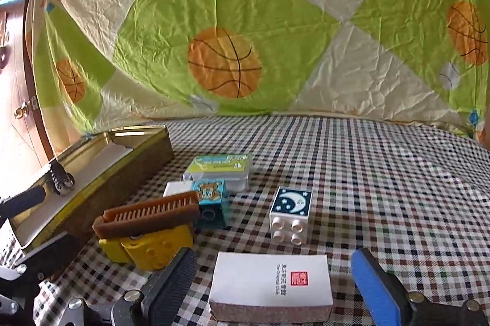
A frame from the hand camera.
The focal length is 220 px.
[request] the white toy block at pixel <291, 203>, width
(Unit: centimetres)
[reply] 3.1cm.
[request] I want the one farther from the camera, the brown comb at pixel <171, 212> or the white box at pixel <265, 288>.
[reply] The brown comb.
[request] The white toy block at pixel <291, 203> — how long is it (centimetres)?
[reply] 4.7cm.
